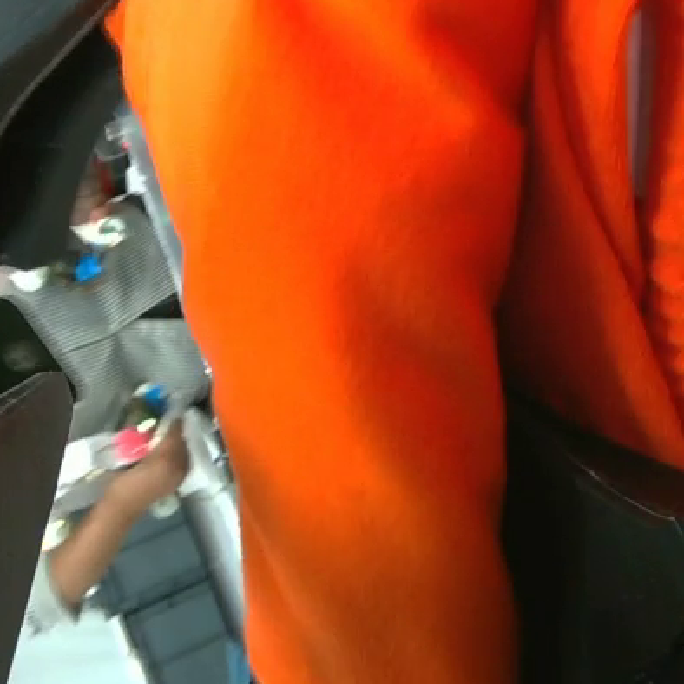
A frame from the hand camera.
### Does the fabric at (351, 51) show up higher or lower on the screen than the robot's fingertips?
The fabric at (351, 51) is higher in the photo.

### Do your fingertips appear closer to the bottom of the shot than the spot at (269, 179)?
Yes.

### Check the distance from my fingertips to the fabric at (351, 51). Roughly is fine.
8 cm in a straight line.

